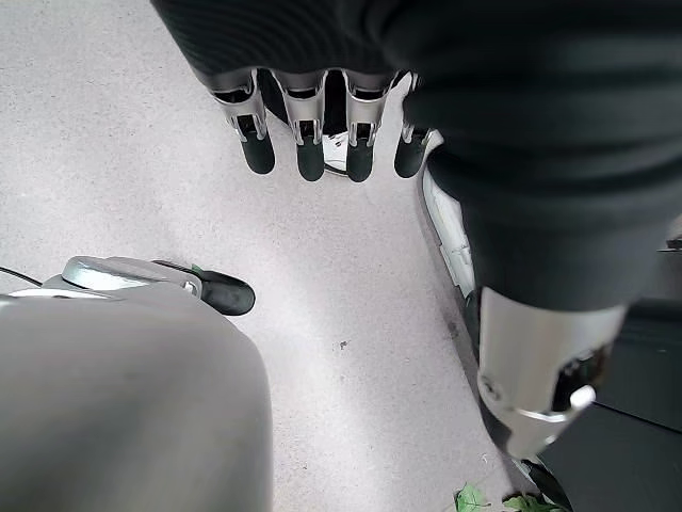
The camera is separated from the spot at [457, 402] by 0.748 m.
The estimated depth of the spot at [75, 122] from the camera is 0.534 m.
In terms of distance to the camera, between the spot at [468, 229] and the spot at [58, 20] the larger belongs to the spot at [58, 20].
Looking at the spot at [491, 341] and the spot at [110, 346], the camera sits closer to the spot at [491, 341].
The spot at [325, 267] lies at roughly 0.651 m from the camera.
